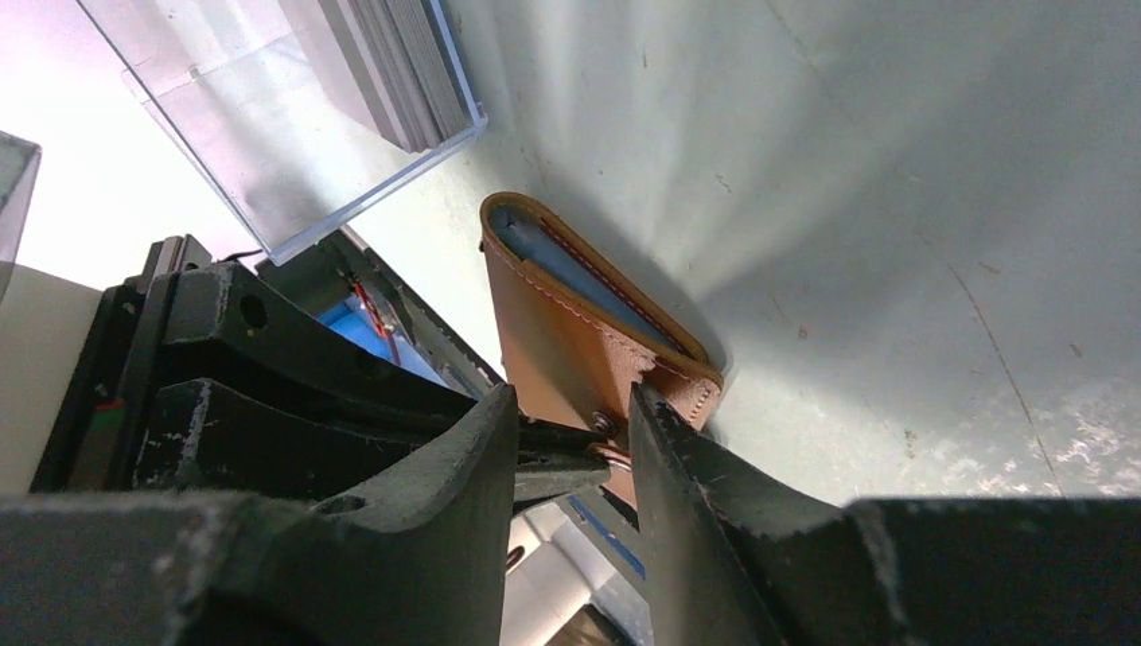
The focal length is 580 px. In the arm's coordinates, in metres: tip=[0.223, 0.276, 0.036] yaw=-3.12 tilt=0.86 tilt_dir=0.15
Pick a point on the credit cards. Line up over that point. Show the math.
Credit cards: at (384, 67)
Going straight down, the gripper lands at: (603, 368)
Offset right in the image ≈ -0.071 m
Offset up in the image ≈ 0.056 m
Image right, in the arm's axes = (cos(yaw), sin(yaw)) = (cos(-3.12), sin(-3.12)) = (-1.000, -0.022)
Image up, in the arm's axes = (-sin(yaw), cos(yaw)) = (0.022, -1.000)
Move = offset right × image right + offset up × image up = -0.071 × (-1.000, -0.022) + 0.056 × (0.022, -1.000) = (0.072, -0.054) m
New position = tip + move = (0.223, 0.276) + (0.072, -0.054) = (0.295, 0.222) m
Distance to move = √(0.072² + (-0.054)²) = 0.090 m
Lined up already (within 0.02 m)? 0.090 ≥ 0.02, so no
